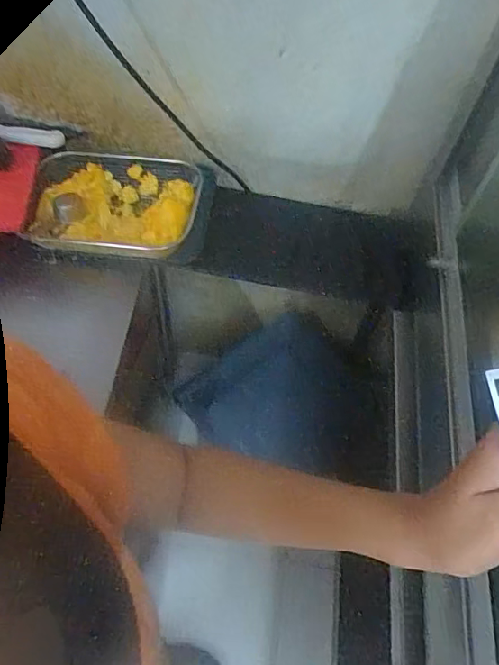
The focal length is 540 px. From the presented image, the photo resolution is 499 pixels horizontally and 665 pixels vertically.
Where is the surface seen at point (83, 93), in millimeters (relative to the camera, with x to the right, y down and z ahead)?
(-259, -372, 833)

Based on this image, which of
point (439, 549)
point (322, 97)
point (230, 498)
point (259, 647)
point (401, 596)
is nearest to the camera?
point (439, 549)

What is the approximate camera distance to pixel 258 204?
100.3 centimetres

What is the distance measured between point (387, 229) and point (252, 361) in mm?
453

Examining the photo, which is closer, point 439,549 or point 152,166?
point 439,549

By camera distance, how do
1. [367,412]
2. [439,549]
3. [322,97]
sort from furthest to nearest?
[367,412] > [322,97] > [439,549]

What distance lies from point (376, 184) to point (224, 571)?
1.041 metres

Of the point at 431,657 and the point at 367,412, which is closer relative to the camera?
the point at 431,657

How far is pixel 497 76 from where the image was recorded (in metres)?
0.728

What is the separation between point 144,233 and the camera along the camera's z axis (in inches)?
32.82

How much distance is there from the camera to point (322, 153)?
960 millimetres

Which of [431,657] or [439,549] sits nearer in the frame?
[439,549]

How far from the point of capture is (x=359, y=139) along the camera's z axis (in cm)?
94.2

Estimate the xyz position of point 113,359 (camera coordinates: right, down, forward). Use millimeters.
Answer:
(-248, 49, 979)

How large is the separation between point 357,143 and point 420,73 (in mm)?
151

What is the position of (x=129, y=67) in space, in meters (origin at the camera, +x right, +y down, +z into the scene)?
(-0.168, -0.370, 0.747)

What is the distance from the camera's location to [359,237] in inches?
39.93

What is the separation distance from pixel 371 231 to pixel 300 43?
34.7 cm

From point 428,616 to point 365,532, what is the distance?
0.785 metres

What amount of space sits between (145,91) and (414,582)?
3.297 feet

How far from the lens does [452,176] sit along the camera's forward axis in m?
0.883

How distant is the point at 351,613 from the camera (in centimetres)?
112.7

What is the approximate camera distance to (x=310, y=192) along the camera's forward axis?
995mm
